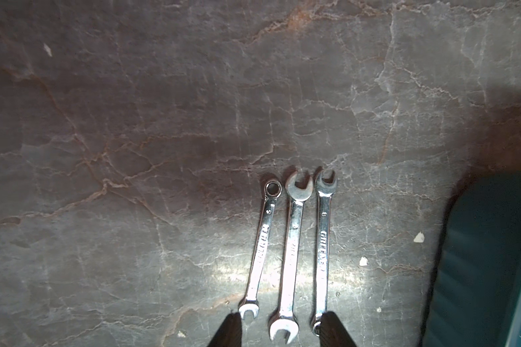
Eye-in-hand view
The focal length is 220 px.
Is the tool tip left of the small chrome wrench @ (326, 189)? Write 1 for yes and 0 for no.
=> 1
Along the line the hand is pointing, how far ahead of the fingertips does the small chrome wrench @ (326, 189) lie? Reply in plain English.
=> Approximately 7.9 centimeters.
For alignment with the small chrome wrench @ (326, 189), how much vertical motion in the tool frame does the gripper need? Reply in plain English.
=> A correction of 2.2 centimeters up.
